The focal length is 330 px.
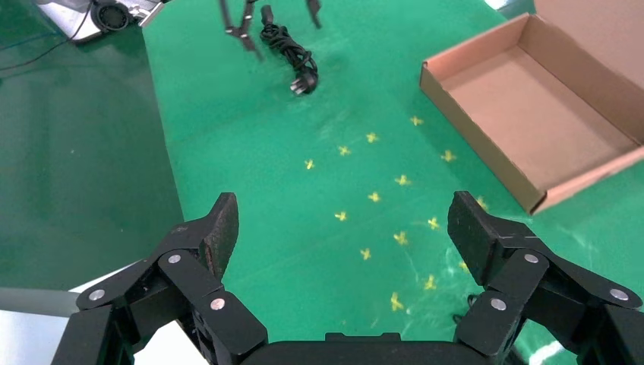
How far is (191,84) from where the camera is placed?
1.767 feet

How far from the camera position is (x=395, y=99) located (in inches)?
19.13

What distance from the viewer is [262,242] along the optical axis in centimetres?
39.4

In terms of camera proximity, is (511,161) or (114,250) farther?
(114,250)

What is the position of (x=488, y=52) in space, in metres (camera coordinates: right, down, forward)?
(0.238, -0.194, 0.476)

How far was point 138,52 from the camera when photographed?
1.66 m

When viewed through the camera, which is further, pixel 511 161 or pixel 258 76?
pixel 258 76

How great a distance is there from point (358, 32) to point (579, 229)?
43.3 centimetres

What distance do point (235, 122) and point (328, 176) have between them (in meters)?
0.17

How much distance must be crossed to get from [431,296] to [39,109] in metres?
1.91

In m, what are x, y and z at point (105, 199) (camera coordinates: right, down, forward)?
(-0.837, 0.051, 1.261)

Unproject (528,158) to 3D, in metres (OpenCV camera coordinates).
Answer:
(0.256, -0.035, 0.413)

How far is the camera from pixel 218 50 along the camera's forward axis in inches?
22.73

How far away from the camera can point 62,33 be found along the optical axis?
1.77m

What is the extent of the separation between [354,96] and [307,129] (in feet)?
0.30

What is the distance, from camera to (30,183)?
1326mm

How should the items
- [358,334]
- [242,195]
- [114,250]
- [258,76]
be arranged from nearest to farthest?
[358,334] → [242,195] → [258,76] → [114,250]

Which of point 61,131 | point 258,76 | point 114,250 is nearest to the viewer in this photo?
point 258,76

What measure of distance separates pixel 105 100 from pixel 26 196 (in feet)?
1.69

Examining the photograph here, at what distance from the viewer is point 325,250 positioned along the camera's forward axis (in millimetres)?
384

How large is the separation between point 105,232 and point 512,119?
4.329 ft

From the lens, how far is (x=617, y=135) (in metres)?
0.41
